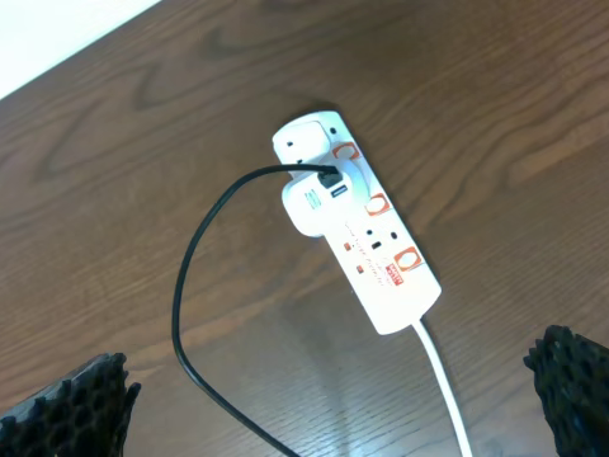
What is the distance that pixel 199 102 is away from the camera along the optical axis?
0.427 m

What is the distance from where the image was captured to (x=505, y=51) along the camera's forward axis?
0.382m

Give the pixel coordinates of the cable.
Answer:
(188, 253)

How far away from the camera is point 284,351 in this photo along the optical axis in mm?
384

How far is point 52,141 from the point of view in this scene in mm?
452

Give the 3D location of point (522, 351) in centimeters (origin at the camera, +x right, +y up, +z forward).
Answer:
(18.9, -10.6, 35.0)

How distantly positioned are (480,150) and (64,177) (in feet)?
1.400

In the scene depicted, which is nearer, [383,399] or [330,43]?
[383,399]

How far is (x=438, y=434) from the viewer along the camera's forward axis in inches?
13.90

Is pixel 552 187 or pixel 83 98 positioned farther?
pixel 83 98

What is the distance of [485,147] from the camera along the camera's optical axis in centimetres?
37.6

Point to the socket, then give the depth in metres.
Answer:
(391, 274), 0.350 metres

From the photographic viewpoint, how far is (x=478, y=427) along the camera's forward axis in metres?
0.349

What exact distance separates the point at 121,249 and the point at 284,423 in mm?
236

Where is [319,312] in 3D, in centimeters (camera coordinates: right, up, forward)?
(1.4, -7.8, 38.2)

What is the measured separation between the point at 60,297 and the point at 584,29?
577 millimetres

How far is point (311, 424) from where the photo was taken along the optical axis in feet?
1.222

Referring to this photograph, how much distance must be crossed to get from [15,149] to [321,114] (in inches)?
13.64

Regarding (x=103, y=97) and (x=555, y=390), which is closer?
(x=555, y=390)
